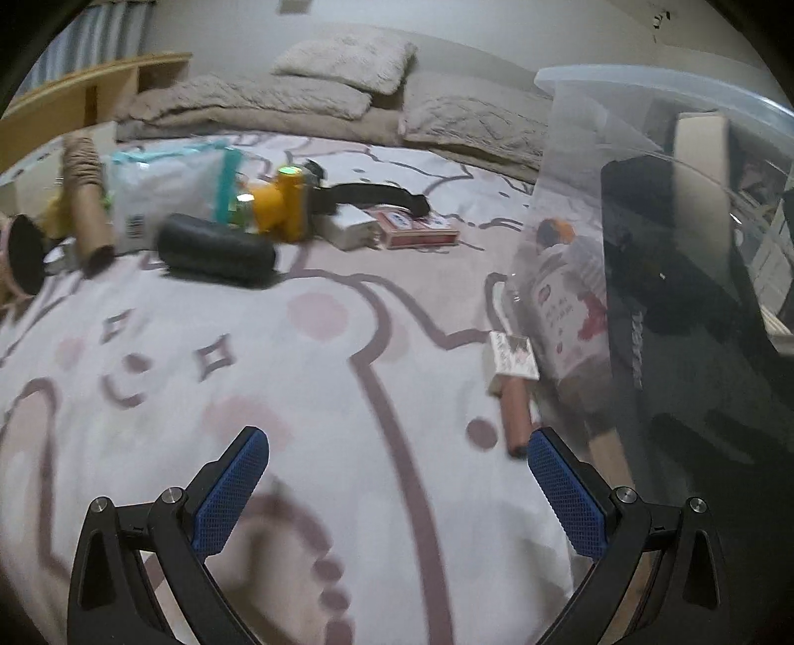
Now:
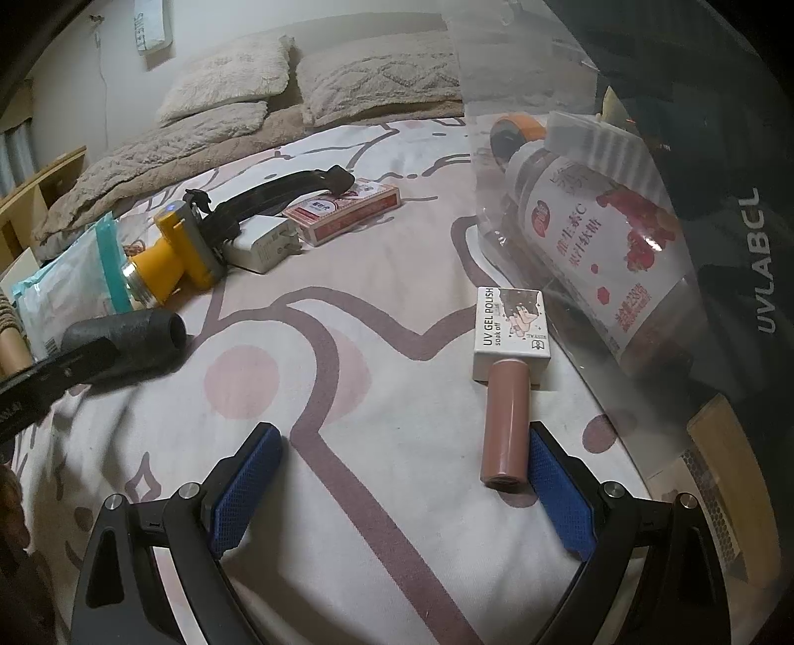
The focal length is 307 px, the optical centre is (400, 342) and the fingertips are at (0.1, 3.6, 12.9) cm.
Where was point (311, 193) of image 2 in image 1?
[395, 206]
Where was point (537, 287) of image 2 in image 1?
[526, 334]
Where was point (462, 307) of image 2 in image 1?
[477, 329]
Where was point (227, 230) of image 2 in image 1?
[328, 206]
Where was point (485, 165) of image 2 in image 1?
[528, 241]
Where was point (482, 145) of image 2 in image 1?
[532, 224]
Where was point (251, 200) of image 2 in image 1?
[353, 192]
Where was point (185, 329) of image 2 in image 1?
[274, 263]
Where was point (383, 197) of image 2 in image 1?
[447, 234]
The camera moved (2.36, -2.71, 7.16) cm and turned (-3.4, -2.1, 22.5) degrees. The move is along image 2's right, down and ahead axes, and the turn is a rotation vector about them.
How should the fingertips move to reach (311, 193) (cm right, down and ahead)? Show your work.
Same point in image 1: (395, 206)
Lens distortion: too large to triangulate
Estimated depth ~ 25.4 cm
Right of the camera ~ -8.3 cm
Down from the camera ~ -13.9 cm
Offset = (right, down, depth) - fingertips = (-8.3, -13.9, 25.4) - (0.1, 3.6, 12.9) = (-8.4, -17.5, 12.5) cm
Is that point where the fingertips would close? no
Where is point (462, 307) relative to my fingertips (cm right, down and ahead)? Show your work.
Same point in image 1: (477, 329)
Lens distortion: small
With the camera's turn undone = (477, 329) rotated by (3.4, 2.1, -22.5) degrees = (475, 280)
Disparity in y = 280 - 307 = -27 px
Pixels from centre = 280 - 342 = -62 px
Depth = (focal length * move down - pixels from centre * move ahead) / disparity = (307 * (-2.71) - (-62) * 7.16) / (-27) = (-831.97 - (-443.92)) / (-27) = -388.05 / (-27) = 14.4 cm
Right of the camera = (x - centre x) * depth / focal length = (462 - 400) * 14.4 / 307 = 2.9 cm
Down from the camera = (y - centre y) * depth / focal length = (307 - 342) * 14.4 / 307 = -1.6 cm
Offset = (right, down, depth) - fingertips = (2.9, -1.6, 14.4) - (0.1, 3.6, 12.9) = (2.8, -5.2, 1.5) cm
Is that point where the fingertips would close? no
